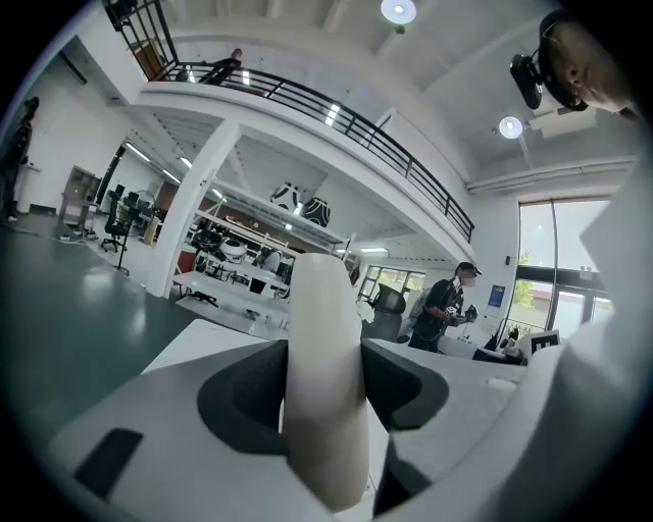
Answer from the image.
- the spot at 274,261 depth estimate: 8 ft.
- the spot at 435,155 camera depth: 9 ft.
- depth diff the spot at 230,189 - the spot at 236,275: -8 ft.
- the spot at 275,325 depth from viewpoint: 9 ft.
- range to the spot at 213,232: 5 ft.
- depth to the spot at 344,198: 9 ft.
